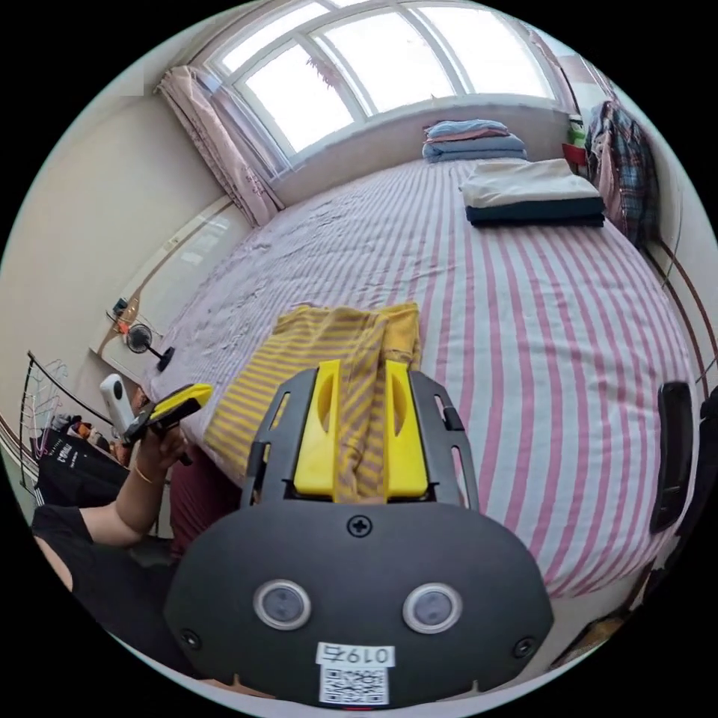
In this image, the depth of pixel (387,340) is roughly 33.8 cm.
Pixel (276,253) appears at a camera distance of 117.5 cm.
As the crow flies, pixel (274,232) to pixel (428,235) is 172.3 cm.
Depth comparison of pixel (274,232) and pixel (321,182): the farther is pixel (321,182).
In the real scene, pixel (321,182) and pixel (279,191) are separated by 65.6 cm, point to point.
Between pixel (511,496) and pixel (428,235), the one closer to the camera is pixel (511,496).
